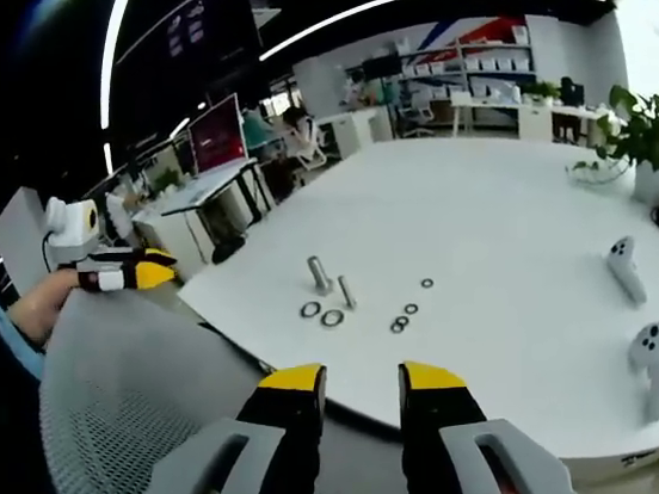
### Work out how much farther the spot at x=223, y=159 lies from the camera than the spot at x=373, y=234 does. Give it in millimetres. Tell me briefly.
It's 300mm farther away.

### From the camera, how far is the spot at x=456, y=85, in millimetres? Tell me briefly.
The camera is 3743mm from the spot at x=456, y=85.

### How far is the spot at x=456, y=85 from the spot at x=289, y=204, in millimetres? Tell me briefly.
The distance is about 4912mm.

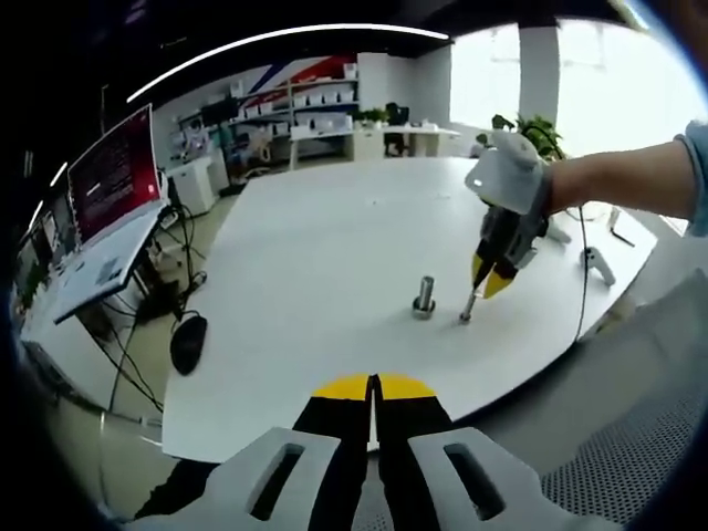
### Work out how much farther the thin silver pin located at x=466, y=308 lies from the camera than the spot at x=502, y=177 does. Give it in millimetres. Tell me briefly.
It's 153mm farther away.

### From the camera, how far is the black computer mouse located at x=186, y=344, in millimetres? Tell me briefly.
The camera is 274mm from the black computer mouse located at x=186, y=344.

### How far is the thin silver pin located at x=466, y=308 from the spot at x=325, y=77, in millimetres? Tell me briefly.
The distance is about 5871mm.

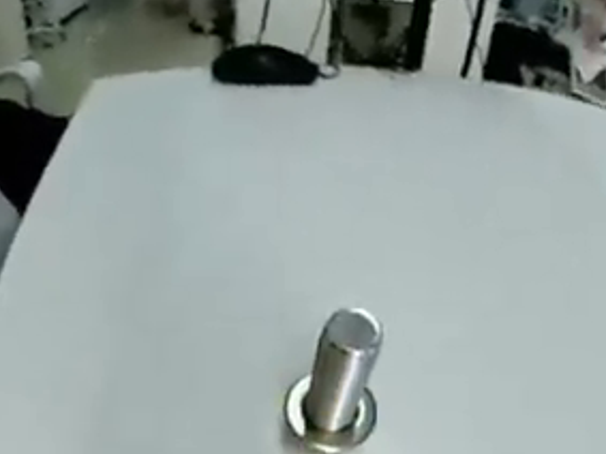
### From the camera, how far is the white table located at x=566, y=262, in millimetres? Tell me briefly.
The camera is 284mm from the white table located at x=566, y=262.

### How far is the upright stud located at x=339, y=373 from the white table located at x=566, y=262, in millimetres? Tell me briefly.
The distance is about 230mm.

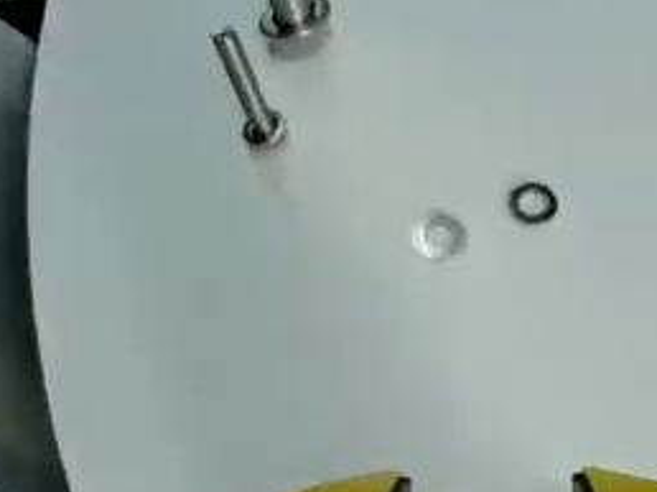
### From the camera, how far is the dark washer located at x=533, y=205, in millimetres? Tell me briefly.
The camera is 191mm from the dark washer located at x=533, y=205.

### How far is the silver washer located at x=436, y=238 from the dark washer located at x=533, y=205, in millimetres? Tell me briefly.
The distance is about 39mm.

